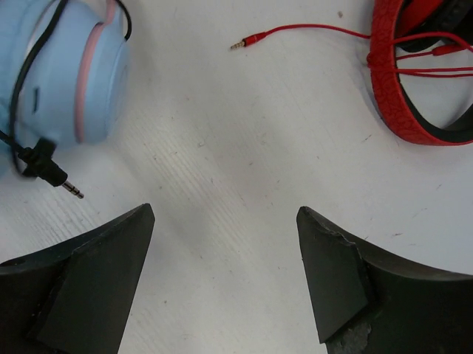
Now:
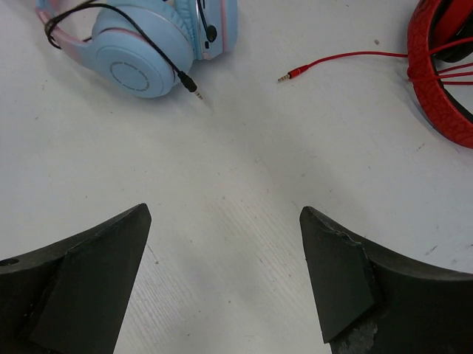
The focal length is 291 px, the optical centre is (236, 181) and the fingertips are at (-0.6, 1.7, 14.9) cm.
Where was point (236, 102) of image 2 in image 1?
[181, 71]
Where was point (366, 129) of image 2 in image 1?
[319, 115]
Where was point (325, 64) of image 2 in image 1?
[284, 33]
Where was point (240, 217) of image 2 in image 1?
[180, 210]
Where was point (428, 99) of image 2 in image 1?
[383, 91]
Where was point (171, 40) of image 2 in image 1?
out of view
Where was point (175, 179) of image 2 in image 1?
[101, 163]
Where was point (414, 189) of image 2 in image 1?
[357, 181]
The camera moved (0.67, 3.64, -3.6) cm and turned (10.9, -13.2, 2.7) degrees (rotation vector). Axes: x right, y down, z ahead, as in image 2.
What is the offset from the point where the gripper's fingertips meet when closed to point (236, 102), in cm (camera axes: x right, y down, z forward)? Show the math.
Match in image 1: (181, 71)
Lens distortion: small
With the camera's turn undone = (181, 71) rotated by (-10.9, 13.2, -2.7) degrees = (246, 133)
Shift in y = 133 - 102 = 31 px
Pixels from centre = 133 - 181 = -48 px
Depth = (focal length × move down - pixels from centre × move ahead) / shift = (291 × 3.64 - (-48) × (-3.6)) / 31 = (1059.24 - 172.8) / 31 = 886.44 / 31 = 28.6 cm
Right of the camera = (x - centre x) × depth / focal length = (236 - 236) × 28.6 / 291 = 0.0 cm
Down from the camera = (y - centre y) × depth / focal length = (102 - 181) × 28.6 / 291 = -7.8 cm
Offset = (right, down, depth) - fingertips = (0.0, -7.8, 28.6) - (-0.6, 1.7, 14.9) = (0.6, -9.5, 13.7) cm
Is that point where the fingertips would close? no
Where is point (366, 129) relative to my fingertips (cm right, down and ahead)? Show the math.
Match in image 1: (319, 115)
Lens distortion: small
With the camera's turn undone = (319, 115) rotated by (-10.9, 13.2, -2.7) degrees = (392, 162)
Shift in y = 162 - 129 = 33 px
Pixels from centre = 162 - 181 = -19 px
Depth = (focal length × move down - pixels from centre × move ahead) / shift = (291 × 3.64 - (-19) × (-3.6)) / 33 = (1059.24 - 68.4) / 33 = 990.84 / 33 = 30.0 cm
Right of the camera ≈ 13.6 cm
Down from the camera ≈ -5.4 cm
Offset = (right, down, depth) - fingertips = (13.6, -5.4, 30.0) - (-0.6, 1.7, 14.9) = (14.2, -7.1, 15.1) cm
Is that point where the fingertips would close? no
